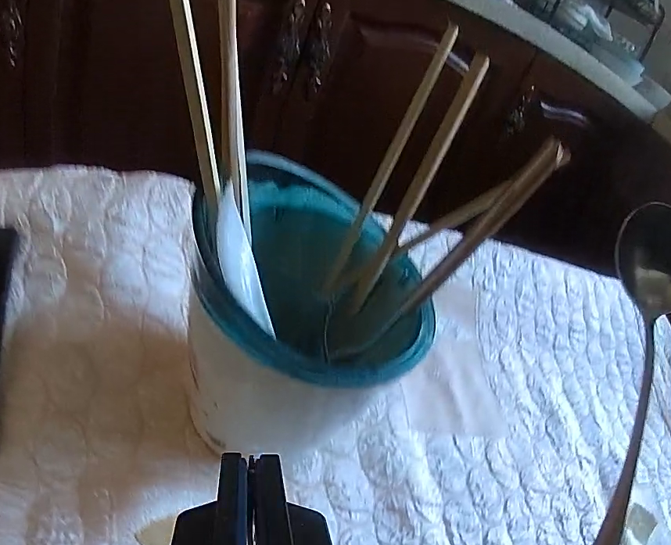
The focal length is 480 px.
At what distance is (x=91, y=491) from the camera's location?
8.03 inches

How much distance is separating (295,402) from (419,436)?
0.157 metres

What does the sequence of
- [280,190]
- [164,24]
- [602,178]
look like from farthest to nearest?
1. [602,178]
2. [164,24]
3. [280,190]

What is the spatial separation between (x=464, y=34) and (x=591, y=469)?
65.7 centimetres

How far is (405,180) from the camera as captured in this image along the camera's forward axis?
893 millimetres

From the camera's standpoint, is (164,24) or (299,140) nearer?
(164,24)

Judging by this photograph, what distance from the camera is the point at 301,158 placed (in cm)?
80.3

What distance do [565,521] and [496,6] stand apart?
718mm

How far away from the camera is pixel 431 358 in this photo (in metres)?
0.377

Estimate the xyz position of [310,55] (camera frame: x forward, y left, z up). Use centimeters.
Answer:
(67.9, 2.5, 33.1)

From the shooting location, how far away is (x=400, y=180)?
0.891 meters

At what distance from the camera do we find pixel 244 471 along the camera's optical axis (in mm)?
104

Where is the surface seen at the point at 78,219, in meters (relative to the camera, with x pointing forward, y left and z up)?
(0.292, 0.171, 0.042)

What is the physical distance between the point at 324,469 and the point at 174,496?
0.311 feet

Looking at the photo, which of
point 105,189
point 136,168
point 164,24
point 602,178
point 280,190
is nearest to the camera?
point 280,190

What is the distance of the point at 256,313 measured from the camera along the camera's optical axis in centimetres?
18.4

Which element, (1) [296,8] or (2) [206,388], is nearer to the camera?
(2) [206,388]

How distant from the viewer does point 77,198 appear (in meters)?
0.299

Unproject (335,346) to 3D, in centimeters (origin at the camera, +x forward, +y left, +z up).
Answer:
(24.5, 0.0, -3.8)

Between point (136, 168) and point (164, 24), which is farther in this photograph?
point (136, 168)

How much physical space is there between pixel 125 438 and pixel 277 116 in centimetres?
60.8

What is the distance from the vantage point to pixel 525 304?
449 mm

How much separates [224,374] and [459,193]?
833 millimetres
